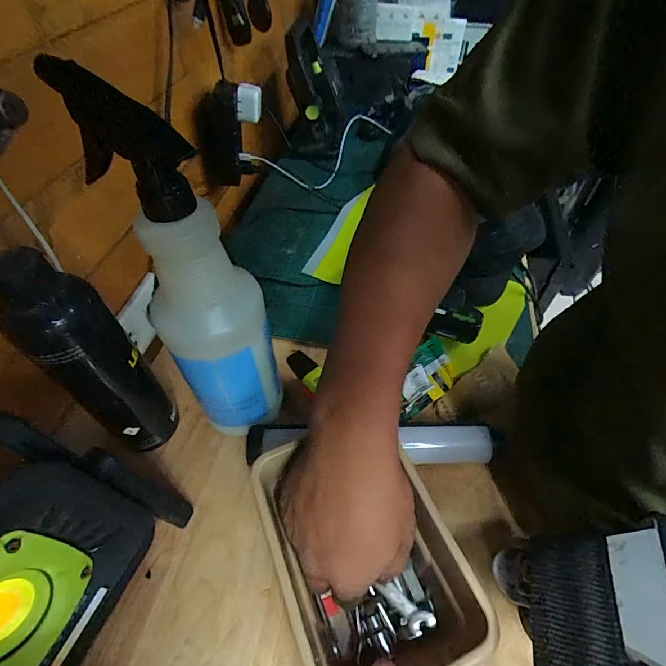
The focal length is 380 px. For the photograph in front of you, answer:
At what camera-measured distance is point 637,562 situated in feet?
0.63

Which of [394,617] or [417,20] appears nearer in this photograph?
[394,617]

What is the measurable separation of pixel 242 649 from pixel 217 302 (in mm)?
264

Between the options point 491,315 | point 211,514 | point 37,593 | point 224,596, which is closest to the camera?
point 37,593

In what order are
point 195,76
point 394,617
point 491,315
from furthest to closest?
point 195,76
point 491,315
point 394,617

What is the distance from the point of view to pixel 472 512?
1.151ft

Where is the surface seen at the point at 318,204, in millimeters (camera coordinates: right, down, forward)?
(-25, -216, 637)

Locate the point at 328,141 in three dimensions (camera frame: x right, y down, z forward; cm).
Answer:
(-1.0, -38.6, 76.7)

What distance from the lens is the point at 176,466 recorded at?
38.4cm

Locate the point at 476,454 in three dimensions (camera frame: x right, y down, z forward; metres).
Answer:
(0.134, 0.114, 0.357)

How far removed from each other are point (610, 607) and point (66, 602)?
0.33 metres

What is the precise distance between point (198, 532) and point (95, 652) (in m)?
0.10

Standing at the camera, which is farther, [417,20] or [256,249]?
[417,20]

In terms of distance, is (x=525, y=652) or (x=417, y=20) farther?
(x=417, y=20)

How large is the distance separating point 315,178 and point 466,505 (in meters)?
0.57

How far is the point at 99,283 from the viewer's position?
43.5 centimetres

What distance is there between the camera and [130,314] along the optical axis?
46.6 centimetres

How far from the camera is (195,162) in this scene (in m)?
0.54

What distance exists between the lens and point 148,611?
0.998 feet

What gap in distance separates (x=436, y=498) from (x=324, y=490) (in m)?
0.18

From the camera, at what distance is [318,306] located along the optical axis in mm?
498

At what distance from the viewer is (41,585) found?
0.25 metres

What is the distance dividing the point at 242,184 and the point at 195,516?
0.49 metres
